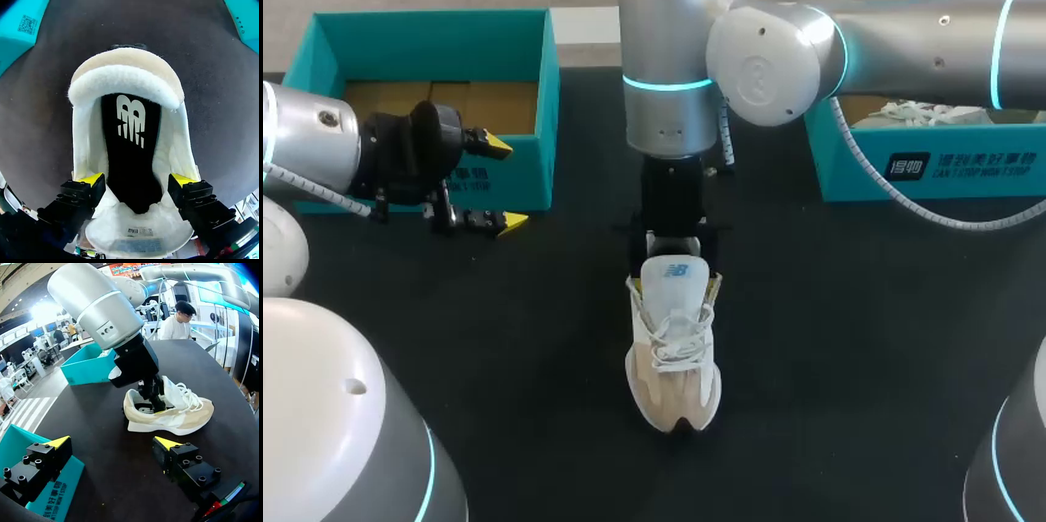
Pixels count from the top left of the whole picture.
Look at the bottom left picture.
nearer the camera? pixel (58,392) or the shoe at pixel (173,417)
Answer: The shoe at pixel (173,417) is closer to the camera.
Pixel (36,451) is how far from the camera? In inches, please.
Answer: The camera is 2 in from pixel (36,451).
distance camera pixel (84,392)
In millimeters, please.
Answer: Roughly 550 mm.
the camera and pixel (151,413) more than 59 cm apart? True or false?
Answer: False.
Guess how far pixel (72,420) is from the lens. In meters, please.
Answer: I'd estimate 0.41 m.
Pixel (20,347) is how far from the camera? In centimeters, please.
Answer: Roughly 343 cm.
